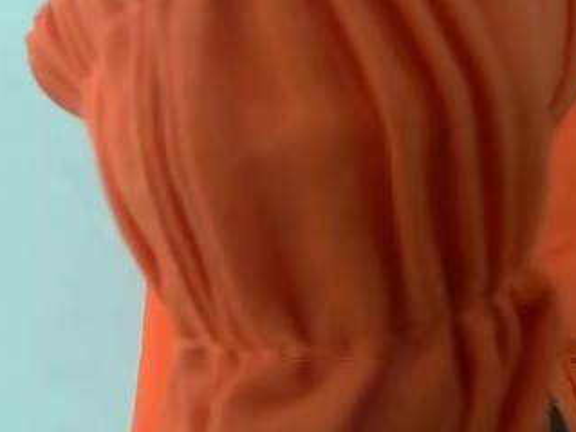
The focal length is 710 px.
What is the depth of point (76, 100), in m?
0.07
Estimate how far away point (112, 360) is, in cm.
21.2
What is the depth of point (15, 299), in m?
0.23
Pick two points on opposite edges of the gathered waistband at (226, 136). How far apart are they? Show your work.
True size ≈ 5.4 cm
Edges: (37, 75), (533, 237)
Size in pixels = √((533 - 37)² + (237 - 75)²) = 522 px
